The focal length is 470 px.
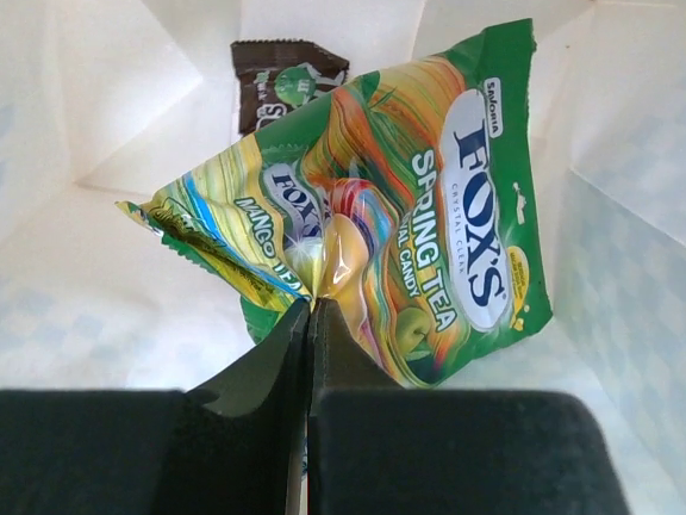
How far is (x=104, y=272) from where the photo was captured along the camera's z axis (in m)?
0.27

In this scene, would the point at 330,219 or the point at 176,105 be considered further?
the point at 176,105

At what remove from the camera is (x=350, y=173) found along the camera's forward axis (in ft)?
0.50

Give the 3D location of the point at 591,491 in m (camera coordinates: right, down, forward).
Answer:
(0.016, 0.015, 0.030)

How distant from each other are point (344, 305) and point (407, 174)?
0.167 ft

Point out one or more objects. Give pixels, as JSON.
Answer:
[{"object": "dark brown packet", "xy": [284, 80]}]

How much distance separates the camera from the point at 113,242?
27.7 cm

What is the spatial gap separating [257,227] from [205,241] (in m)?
0.02

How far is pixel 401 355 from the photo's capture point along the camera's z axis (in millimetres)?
175

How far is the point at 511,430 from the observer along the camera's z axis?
0.03 m

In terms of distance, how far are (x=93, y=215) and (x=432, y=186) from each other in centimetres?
21.5

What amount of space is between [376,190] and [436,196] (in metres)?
0.03

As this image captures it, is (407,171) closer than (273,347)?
No

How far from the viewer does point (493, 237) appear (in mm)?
196

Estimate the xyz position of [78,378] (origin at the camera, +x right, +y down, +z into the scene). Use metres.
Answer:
(-0.147, 0.067, 0.254)

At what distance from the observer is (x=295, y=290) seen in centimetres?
14.3

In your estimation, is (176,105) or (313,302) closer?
(313,302)

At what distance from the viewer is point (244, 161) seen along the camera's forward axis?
0.15m
